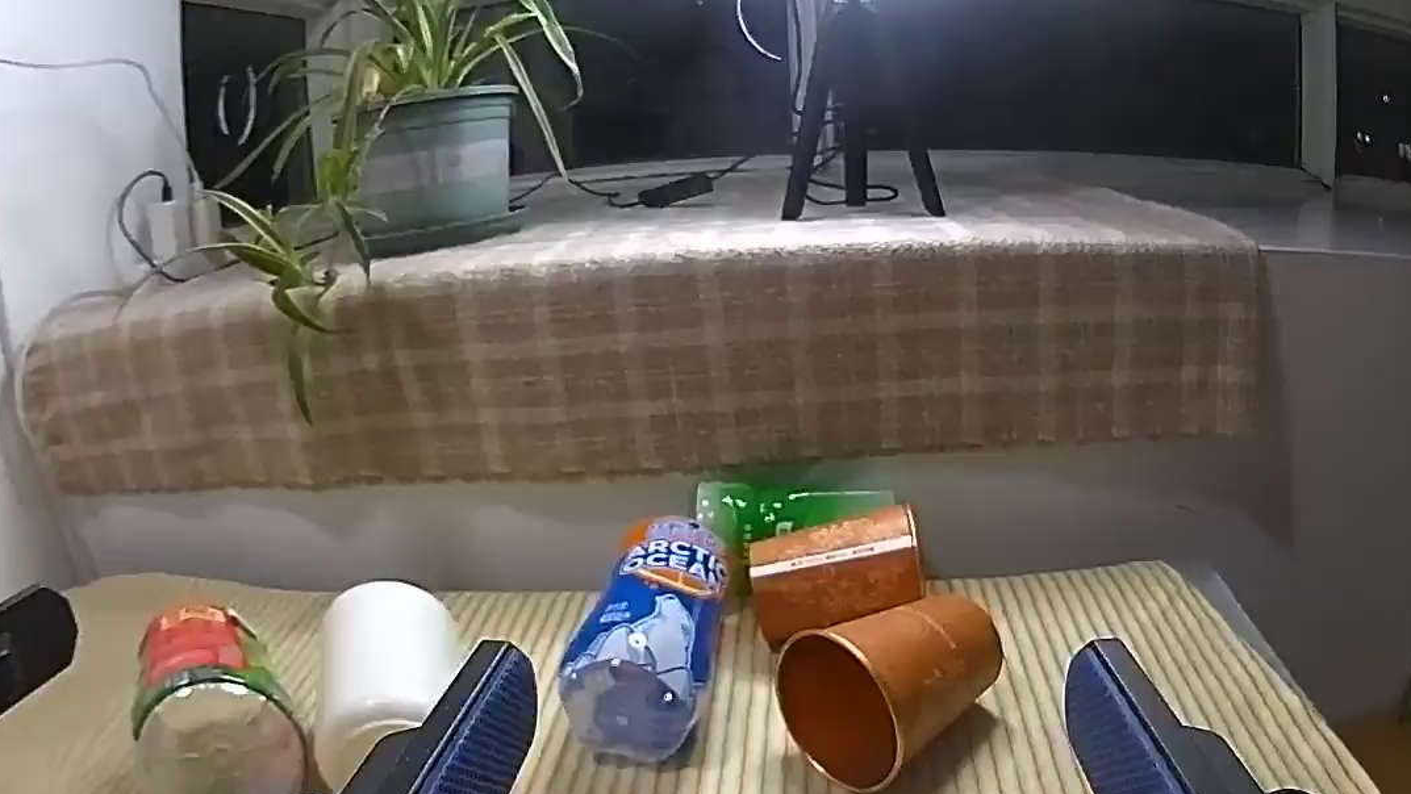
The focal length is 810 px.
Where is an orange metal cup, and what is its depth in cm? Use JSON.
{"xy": [936, 659], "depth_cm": 32.0}
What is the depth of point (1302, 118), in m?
1.149
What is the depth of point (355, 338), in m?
0.441
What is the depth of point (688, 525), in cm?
41.7
